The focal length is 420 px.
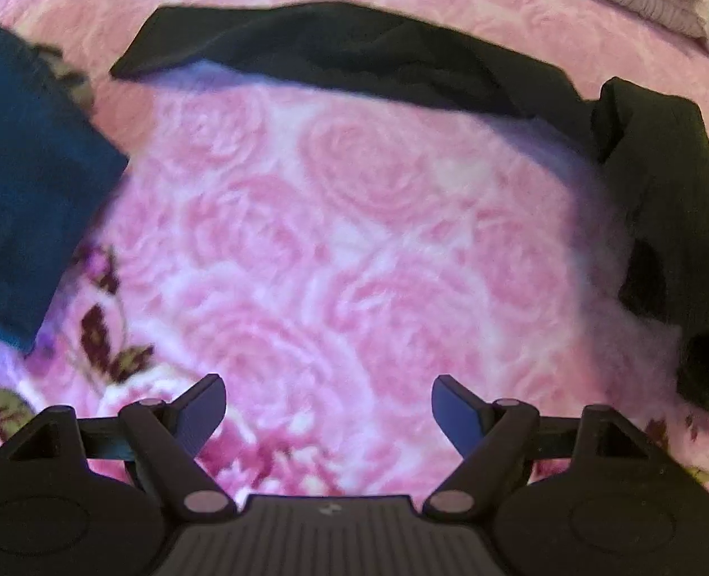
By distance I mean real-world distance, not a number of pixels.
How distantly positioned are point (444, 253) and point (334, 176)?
0.363 feet

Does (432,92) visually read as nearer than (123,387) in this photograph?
No

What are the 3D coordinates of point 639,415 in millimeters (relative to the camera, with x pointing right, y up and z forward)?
(254, -112, 298)

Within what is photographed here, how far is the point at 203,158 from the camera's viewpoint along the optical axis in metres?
0.34

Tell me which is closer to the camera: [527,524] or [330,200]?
[527,524]

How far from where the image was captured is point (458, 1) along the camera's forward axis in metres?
0.45

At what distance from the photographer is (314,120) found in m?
0.36

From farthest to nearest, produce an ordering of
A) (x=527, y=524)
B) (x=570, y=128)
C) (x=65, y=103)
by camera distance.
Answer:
(x=570, y=128)
(x=65, y=103)
(x=527, y=524)

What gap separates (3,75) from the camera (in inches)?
7.79

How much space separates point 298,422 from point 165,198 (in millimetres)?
213

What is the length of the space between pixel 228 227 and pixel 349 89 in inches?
7.18

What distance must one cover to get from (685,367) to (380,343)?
0.949 feet

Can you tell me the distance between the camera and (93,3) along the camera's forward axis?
412mm

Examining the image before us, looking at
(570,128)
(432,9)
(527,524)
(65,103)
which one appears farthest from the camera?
(432,9)

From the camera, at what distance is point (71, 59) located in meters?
0.38

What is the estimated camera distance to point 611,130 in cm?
30.8

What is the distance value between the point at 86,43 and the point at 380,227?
0.45 metres

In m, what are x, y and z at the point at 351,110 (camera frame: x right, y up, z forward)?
(-0.001, 0.165, 0.370)

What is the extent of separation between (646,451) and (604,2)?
77.7 centimetres

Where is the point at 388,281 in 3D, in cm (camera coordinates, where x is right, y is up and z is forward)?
(2.5, 0.5, 31.5)

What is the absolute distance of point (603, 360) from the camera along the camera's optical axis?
31.1 cm

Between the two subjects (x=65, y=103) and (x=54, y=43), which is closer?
(x=65, y=103)

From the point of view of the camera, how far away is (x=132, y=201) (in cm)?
32.3
